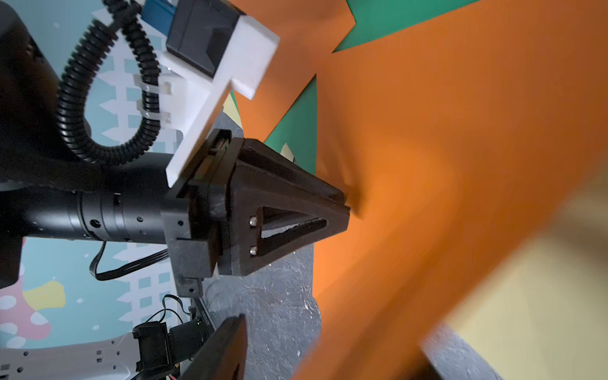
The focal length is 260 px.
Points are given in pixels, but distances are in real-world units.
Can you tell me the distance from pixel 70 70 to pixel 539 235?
0.703 ft

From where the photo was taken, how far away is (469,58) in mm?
123

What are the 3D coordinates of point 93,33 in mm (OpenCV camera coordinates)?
(-92, -64, 115)

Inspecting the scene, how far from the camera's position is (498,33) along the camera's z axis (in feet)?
0.372

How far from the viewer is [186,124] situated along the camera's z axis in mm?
151

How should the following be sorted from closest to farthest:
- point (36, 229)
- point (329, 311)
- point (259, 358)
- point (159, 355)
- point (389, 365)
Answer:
point (389, 365)
point (36, 229)
point (329, 311)
point (259, 358)
point (159, 355)

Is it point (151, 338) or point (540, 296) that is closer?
point (540, 296)

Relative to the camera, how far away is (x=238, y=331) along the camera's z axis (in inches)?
3.57

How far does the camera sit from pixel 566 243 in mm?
101

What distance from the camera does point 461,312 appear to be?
0.444ft

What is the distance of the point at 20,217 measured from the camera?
6.20 inches

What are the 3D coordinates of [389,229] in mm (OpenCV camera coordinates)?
(55, 23, 167)

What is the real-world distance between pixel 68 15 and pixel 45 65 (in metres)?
0.633

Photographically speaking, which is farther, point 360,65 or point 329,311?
point 329,311

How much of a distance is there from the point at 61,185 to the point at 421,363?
0.180 meters

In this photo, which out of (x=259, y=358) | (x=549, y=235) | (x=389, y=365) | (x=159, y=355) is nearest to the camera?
(x=549, y=235)

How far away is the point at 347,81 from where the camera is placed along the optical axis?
18.7cm

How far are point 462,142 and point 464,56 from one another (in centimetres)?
3.8

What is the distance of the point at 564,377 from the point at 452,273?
0.051 meters

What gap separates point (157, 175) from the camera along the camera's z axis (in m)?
0.160

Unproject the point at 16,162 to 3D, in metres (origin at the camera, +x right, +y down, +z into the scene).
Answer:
(-0.134, -0.012, 0.124)

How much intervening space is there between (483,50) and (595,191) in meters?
0.068

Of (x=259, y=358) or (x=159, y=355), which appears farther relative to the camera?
(x=159, y=355)
